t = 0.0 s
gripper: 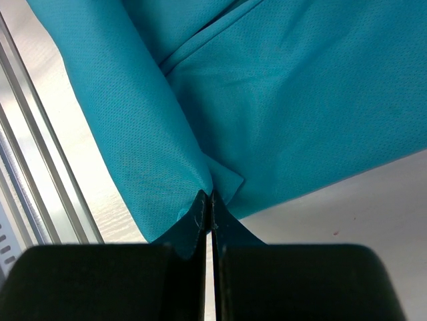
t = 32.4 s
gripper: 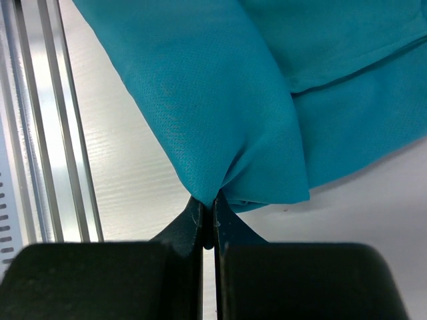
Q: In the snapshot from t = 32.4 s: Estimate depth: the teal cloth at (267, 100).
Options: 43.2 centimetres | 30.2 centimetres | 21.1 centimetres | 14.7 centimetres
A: 14.7 centimetres
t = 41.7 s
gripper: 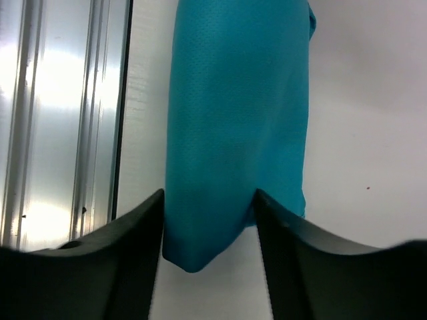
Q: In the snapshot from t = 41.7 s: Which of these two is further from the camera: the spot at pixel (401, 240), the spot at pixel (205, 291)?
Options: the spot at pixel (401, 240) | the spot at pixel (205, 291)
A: the spot at pixel (401, 240)
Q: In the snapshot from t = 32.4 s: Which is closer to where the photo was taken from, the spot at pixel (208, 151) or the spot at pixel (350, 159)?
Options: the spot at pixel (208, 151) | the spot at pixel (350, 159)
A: the spot at pixel (208, 151)
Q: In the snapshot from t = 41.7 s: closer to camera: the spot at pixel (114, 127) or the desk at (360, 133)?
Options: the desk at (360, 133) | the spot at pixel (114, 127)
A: the spot at pixel (114, 127)
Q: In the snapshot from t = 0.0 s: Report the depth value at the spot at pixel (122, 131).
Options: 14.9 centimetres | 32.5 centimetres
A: 14.9 centimetres
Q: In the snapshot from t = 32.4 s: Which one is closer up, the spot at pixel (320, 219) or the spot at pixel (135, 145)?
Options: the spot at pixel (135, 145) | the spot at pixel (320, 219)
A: the spot at pixel (320, 219)
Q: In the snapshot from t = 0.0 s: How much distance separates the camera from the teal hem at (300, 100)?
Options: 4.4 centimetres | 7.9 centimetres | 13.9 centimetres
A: 13.9 centimetres
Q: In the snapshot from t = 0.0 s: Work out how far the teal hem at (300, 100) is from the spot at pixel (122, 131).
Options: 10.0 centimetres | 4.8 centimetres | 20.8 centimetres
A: 10.0 centimetres
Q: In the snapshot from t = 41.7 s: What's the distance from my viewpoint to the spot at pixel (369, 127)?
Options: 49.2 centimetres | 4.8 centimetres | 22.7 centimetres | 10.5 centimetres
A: 22.7 centimetres
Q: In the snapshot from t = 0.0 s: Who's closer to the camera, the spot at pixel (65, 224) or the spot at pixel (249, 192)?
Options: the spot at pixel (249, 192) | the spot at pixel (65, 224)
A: the spot at pixel (249, 192)
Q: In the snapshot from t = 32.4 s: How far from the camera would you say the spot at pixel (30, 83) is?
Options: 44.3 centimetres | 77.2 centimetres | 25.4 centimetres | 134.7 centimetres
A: 25.4 centimetres
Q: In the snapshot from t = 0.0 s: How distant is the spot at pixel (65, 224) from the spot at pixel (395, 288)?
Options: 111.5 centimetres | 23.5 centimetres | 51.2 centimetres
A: 23.5 centimetres
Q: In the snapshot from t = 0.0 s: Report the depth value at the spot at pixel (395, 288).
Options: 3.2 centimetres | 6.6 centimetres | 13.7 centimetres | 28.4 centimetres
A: 13.7 centimetres
